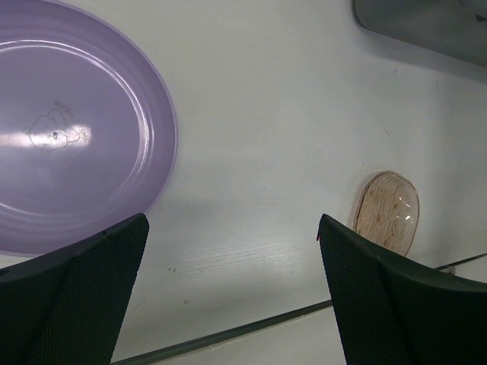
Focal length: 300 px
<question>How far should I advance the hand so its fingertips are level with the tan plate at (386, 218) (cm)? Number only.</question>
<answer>17.9</answer>
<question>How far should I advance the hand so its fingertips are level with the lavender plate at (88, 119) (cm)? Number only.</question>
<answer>12.8</answer>
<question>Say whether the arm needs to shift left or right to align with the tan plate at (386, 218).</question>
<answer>right</answer>
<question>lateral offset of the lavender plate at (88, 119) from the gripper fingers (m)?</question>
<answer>left 0.132</answer>
